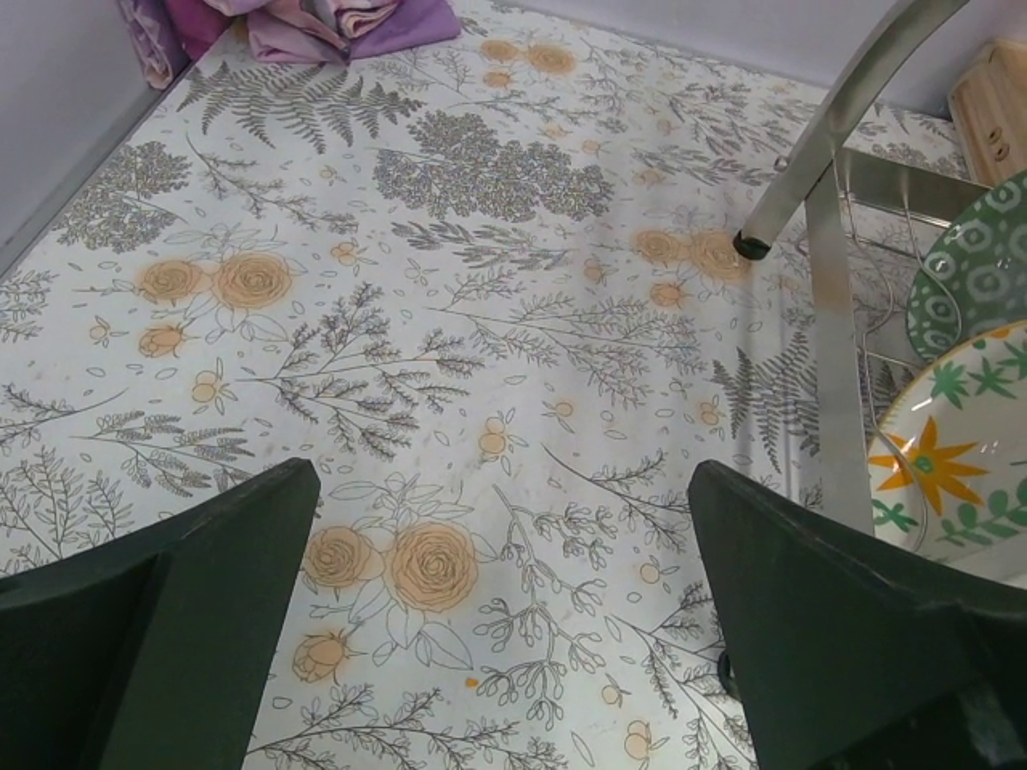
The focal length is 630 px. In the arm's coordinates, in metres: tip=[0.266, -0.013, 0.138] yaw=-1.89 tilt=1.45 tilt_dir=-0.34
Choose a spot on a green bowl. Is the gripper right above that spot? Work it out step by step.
Green bowl: pixel (979, 260)
Spot straight below the gripper: (463, 607)
Offset right in the picture ≈ 0.265 m
Offset up in the picture ≈ 0.175 m
Picture right, in the arm's axes = (cos(yaw), sin(yaw)) = (cos(-1.89), sin(-1.89)) = (-0.314, -0.949)
Picture up, in the arm's axes = (-sin(yaw), cos(yaw)) = (0.949, -0.314)
Move = offset right · picture right + offset up · picture up = 0.265 · (-0.314, -0.949) + 0.175 · (0.949, -0.314) = (0.083, -0.306) m
New position = tip + move = (0.266, -0.013) + (0.083, -0.306) = (0.349, -0.319) m
Distance to move = √(0.083² + (-0.306)²) = 0.317 m
Lined up (within 0.02 m)? 0.317 ≥ 0.02, so no
